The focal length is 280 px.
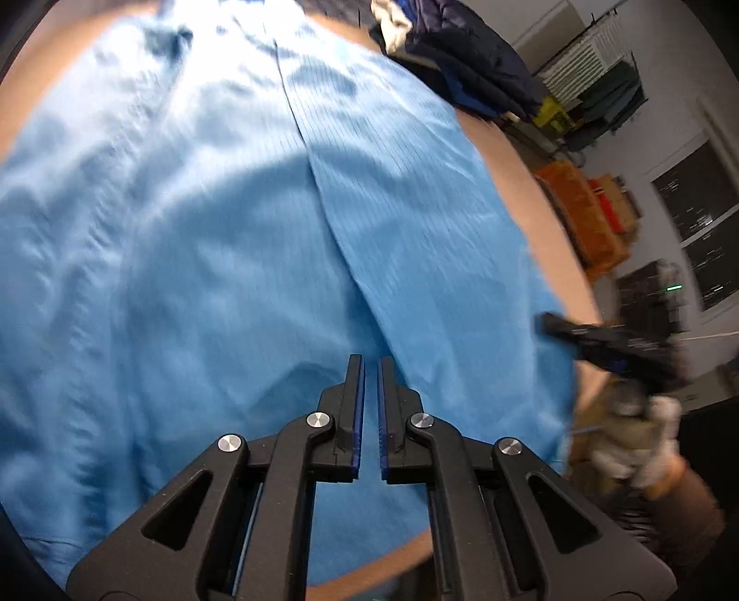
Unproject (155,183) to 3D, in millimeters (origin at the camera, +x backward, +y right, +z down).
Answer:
(-114, -117, -60)

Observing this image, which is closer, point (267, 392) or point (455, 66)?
point (267, 392)

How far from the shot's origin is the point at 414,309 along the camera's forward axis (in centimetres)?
16.1

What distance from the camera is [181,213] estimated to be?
118 millimetres

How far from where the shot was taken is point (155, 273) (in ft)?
0.34

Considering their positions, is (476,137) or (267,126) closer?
(267,126)

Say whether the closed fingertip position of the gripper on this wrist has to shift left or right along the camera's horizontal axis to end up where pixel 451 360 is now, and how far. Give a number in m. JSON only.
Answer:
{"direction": "right", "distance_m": 0.048}

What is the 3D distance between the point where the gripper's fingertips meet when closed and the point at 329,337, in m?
0.03

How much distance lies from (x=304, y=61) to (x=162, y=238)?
9.86 inches

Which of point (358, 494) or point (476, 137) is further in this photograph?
point (476, 137)

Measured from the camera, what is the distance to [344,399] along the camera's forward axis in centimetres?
8.8

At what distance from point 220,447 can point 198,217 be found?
4.37 inches

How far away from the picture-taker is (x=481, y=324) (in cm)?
17.8

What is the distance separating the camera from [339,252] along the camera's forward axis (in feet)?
0.52

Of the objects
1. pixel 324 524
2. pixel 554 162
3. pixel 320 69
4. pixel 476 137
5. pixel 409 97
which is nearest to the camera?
pixel 324 524

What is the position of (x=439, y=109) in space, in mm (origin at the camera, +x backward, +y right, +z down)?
(-303, 90, -235)

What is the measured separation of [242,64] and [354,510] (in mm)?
346

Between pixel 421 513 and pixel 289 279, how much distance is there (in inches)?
5.82

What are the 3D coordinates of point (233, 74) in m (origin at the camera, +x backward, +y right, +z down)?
(-0.172, -0.119, -0.190)

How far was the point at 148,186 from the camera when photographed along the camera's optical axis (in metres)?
0.11

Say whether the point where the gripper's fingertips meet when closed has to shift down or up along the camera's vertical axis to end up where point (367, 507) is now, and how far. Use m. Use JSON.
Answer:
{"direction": "down", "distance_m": 0.073}

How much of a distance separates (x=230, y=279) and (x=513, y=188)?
407 mm

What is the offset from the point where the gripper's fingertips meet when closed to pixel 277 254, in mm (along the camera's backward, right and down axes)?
(-10, -47, -55)

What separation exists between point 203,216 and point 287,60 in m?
0.22

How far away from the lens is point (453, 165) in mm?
236

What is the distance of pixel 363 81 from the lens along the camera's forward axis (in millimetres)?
260

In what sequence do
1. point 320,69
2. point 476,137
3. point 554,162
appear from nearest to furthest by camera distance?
point 320,69, point 476,137, point 554,162
